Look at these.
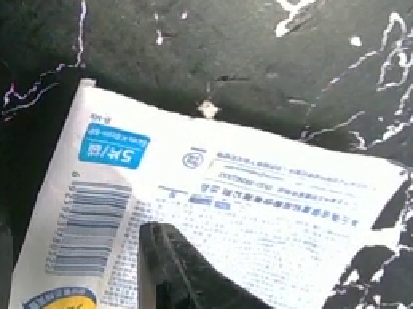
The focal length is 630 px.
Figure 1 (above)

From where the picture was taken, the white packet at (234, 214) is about 167 mm away.
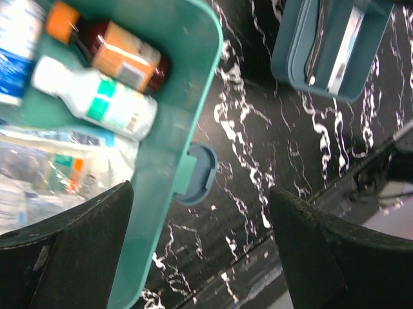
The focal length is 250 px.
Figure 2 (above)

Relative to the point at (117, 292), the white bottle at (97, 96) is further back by 27 mm.
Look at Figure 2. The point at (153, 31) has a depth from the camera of 209 mm.
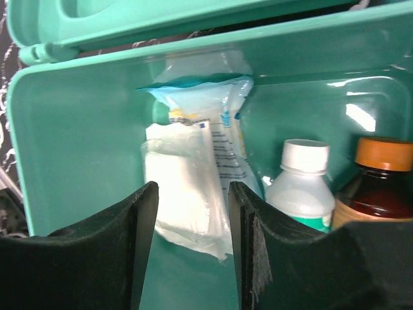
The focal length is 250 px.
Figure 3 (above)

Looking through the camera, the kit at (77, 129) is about 168 mm away.
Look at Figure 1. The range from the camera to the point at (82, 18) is 153 mm.
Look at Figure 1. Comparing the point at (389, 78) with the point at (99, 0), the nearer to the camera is the point at (99, 0).
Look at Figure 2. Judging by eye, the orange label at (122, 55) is 213 mm from the camera.
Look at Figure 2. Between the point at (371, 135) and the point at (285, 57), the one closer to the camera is the point at (285, 57).
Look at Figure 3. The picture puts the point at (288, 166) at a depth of 167 mm.
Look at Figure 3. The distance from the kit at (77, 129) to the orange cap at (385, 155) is 191 mm.
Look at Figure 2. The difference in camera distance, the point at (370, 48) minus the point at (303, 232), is 218 mm.
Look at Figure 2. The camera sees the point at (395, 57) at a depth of 445 mm.
